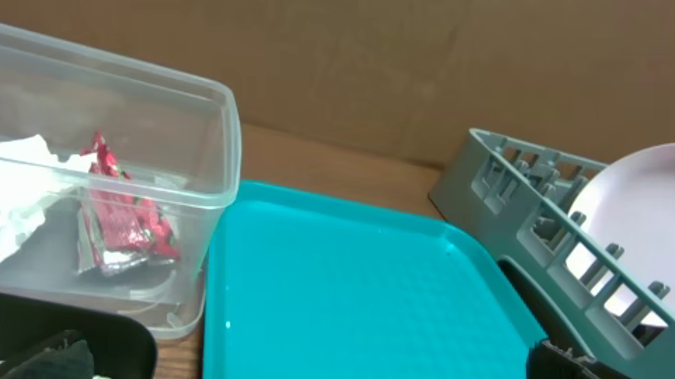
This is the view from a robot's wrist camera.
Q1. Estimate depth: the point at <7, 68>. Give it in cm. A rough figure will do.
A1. 34 centimeters

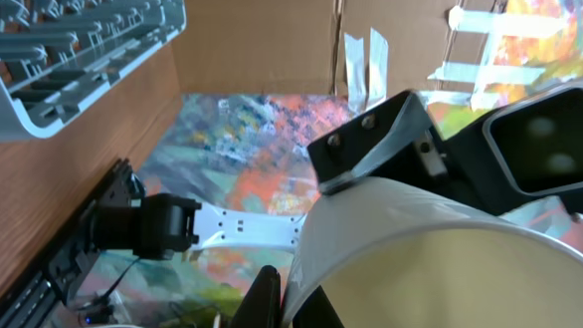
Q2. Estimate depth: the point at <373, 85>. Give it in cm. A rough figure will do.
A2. 91 centimeters

